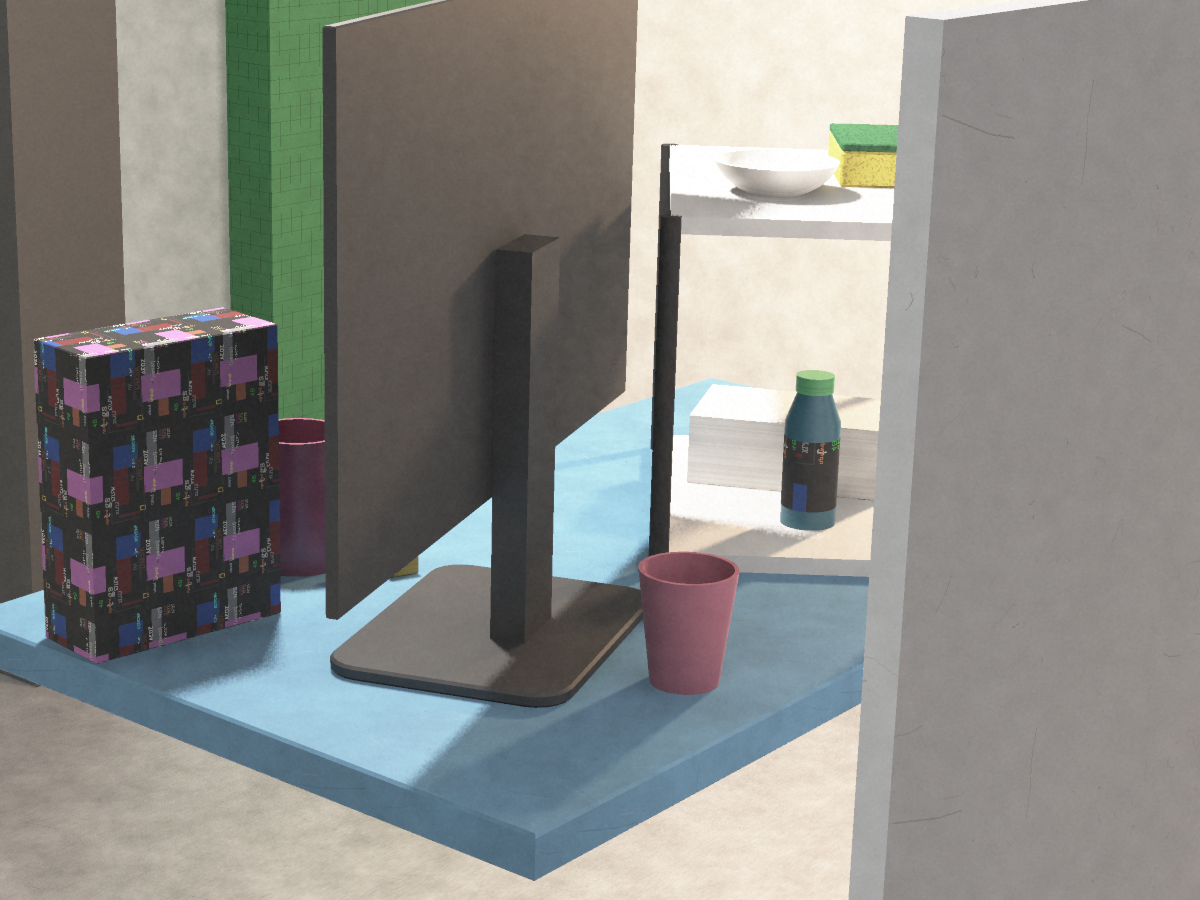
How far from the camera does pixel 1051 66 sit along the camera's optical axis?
114.1 centimetres

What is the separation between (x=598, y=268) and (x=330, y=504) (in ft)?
1.539

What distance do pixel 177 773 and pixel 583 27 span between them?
5.482 ft

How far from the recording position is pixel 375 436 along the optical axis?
4.485 ft

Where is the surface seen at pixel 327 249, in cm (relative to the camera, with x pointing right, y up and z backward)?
(-14.9, 11.0, -128.6)

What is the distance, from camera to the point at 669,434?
1.736m

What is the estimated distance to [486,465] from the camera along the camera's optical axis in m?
1.555

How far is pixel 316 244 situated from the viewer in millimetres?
3927

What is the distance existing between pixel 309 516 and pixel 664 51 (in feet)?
8.048

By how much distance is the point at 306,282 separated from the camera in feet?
12.881

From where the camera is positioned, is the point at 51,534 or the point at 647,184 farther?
the point at 647,184

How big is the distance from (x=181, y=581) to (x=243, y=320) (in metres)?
0.183

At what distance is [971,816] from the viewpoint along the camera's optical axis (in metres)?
1.238

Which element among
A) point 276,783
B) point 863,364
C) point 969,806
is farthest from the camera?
point 863,364

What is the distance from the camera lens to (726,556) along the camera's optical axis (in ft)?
5.801

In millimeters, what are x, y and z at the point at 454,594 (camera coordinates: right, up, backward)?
(-104, -103, -1679)

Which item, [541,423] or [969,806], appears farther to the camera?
[541,423]
